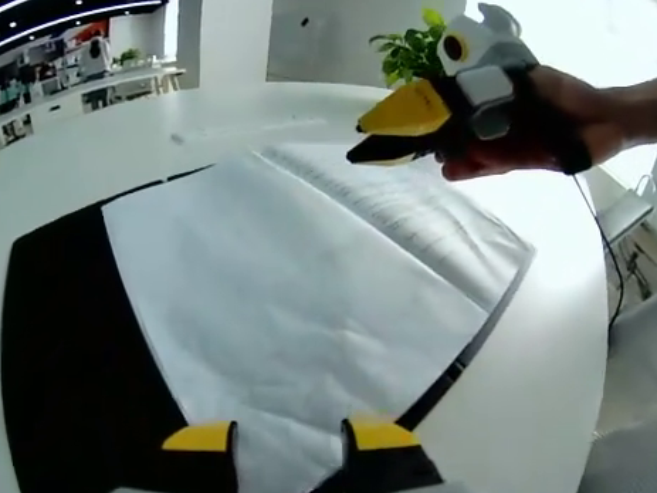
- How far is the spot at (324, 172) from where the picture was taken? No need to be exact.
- It's about 12in away.
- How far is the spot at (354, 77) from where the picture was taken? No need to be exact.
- It's about 104in away.
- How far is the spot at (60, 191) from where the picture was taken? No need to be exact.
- It's about 10in away.
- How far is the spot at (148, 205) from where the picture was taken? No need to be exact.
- It's about 9in away.
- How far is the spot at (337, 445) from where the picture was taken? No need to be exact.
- It's about 4in away.
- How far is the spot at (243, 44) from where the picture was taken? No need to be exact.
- It's about 90in away.
